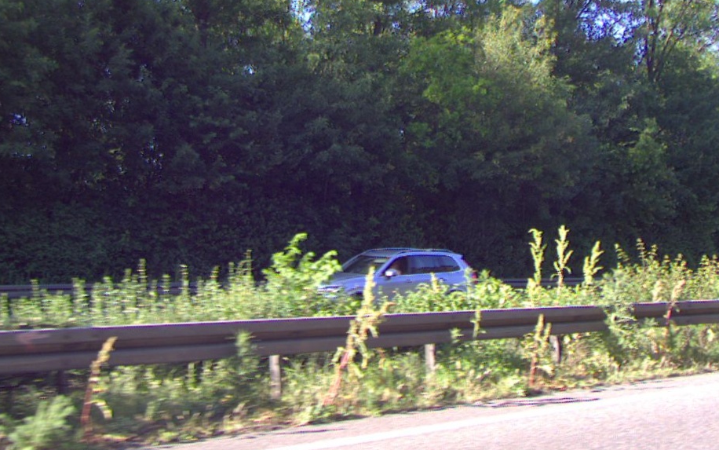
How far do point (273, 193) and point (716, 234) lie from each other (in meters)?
33.6

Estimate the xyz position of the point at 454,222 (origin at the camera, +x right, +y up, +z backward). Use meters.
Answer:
(3.83, 0.09, -33.50)

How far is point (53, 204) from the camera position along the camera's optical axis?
22270 mm

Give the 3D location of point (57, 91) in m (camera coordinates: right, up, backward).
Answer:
(-9.35, 4.00, -22.95)

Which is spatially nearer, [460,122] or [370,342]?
[370,342]

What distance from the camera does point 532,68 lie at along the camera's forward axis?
105ft

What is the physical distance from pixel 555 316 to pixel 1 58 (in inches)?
683

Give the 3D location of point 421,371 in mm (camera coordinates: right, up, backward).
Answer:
(594, -1415, -7956)

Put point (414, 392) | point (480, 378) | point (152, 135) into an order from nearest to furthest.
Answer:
point (414, 392) < point (480, 378) < point (152, 135)

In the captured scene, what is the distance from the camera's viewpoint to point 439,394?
7323 mm

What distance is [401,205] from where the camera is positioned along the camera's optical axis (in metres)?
33.4

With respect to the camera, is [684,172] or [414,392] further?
[684,172]

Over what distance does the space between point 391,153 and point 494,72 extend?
18.1ft

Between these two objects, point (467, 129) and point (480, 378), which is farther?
point (467, 129)

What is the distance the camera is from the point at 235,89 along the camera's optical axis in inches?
1049

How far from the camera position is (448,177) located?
30.9 meters

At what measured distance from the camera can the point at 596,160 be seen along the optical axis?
1600 inches

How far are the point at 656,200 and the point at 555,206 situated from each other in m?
5.65

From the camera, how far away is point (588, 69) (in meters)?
48.9

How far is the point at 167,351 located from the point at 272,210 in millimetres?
21390

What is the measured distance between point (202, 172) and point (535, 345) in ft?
58.7

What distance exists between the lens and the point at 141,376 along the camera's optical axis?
269 inches

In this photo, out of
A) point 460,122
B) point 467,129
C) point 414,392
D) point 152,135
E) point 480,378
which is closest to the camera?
point 414,392
